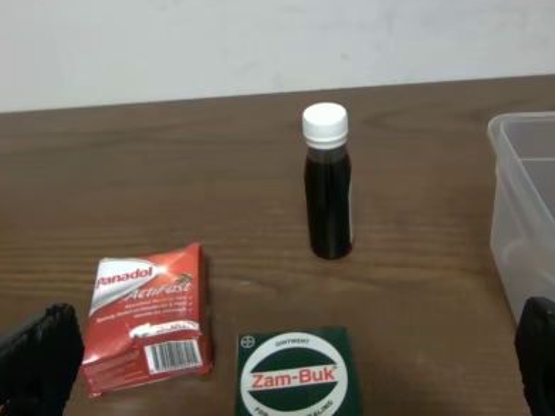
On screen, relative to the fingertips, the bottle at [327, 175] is higher.
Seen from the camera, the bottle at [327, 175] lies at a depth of 31.4 cm.
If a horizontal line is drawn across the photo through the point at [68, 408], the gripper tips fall above it.
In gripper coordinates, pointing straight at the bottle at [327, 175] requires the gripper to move down.
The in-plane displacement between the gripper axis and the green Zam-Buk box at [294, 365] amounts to 0.4 cm to the right and 13.5 cm down.
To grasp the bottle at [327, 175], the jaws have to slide right.
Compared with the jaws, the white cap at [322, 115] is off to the right.
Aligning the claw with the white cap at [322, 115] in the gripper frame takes 2.3 cm to the right and 3.4 cm down.
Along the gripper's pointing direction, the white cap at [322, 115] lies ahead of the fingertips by 21.5 cm.
